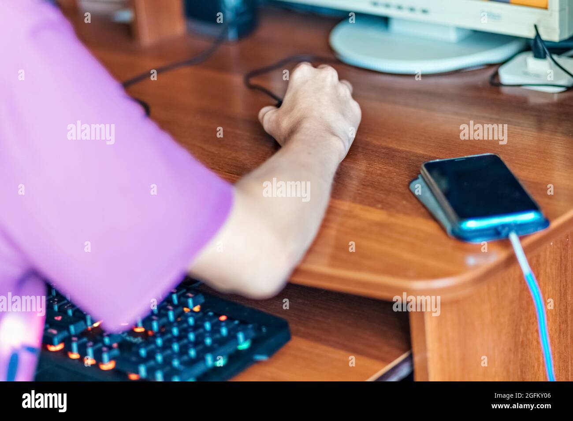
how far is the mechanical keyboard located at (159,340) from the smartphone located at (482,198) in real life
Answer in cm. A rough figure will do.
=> 37cm.
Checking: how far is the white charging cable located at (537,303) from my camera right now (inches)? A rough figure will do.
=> 45in.
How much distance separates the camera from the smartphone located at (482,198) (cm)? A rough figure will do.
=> 117cm.
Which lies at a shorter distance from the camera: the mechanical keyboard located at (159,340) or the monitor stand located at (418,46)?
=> The mechanical keyboard.
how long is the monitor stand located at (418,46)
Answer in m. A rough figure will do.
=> 0.28m.
